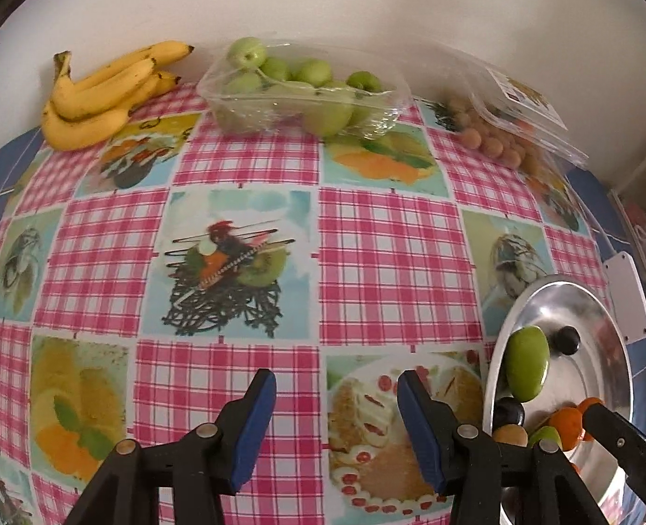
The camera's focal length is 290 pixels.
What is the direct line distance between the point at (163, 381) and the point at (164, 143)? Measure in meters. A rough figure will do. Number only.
0.22
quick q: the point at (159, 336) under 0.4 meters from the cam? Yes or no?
yes
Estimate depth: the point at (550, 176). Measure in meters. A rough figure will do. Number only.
0.31
